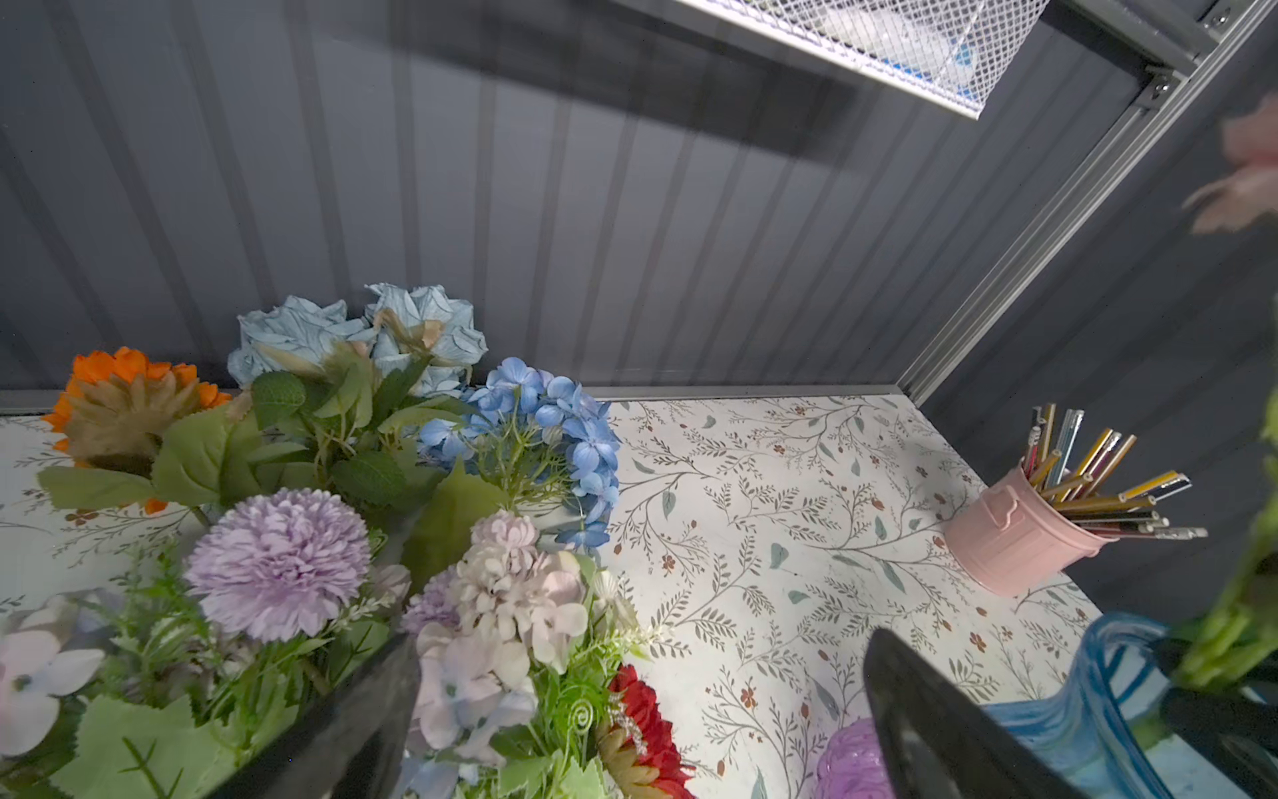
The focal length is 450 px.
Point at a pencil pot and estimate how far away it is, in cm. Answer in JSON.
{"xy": [1014, 542], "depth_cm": 45.3}
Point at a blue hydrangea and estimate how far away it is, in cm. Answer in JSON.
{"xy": [521, 389], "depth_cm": 37.4}
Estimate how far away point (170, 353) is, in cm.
39.0
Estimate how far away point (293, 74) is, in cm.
29.3
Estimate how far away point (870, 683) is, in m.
0.091
